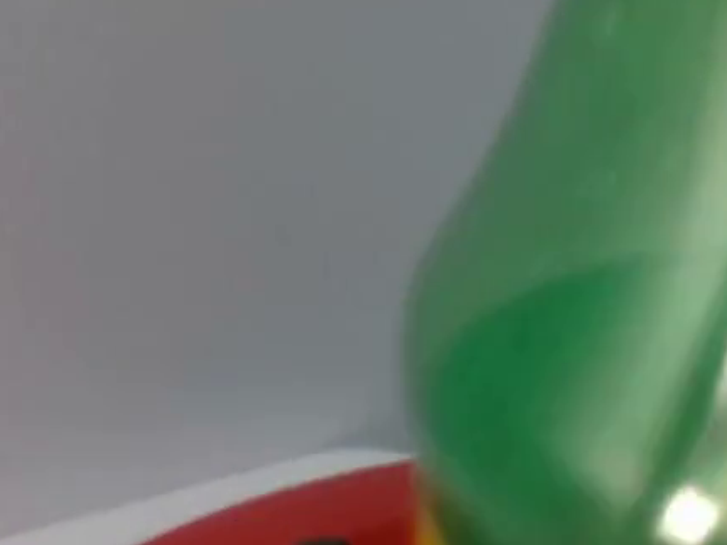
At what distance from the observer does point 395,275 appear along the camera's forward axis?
0.310m

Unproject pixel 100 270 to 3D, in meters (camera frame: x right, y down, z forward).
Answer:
(-0.068, 0.000, 0.268)

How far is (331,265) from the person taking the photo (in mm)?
299

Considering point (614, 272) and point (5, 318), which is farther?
point (614, 272)

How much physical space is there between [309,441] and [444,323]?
0.188 feet

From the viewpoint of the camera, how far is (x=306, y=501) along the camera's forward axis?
0.854ft

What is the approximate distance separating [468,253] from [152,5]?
4.94 inches

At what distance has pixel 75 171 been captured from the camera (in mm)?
254

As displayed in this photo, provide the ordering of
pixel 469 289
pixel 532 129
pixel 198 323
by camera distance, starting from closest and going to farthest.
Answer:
1. pixel 198 323
2. pixel 532 129
3. pixel 469 289

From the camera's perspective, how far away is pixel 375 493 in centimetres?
26.4

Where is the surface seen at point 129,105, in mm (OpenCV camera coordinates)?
(-56, -40, 252)

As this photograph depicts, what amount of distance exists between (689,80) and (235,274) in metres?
0.155

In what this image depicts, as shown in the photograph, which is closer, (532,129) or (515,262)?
(532,129)

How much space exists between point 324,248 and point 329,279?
1.1 cm

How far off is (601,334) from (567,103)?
8.5 cm

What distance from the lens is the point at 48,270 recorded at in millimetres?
263

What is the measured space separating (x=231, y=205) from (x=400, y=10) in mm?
67

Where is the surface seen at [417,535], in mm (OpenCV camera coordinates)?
(14, 67, 261)

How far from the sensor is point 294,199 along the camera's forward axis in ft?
0.929

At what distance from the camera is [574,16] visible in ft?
0.969

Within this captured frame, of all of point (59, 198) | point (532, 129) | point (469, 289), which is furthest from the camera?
point (469, 289)

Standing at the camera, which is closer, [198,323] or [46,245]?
[46,245]

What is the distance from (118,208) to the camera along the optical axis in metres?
0.263
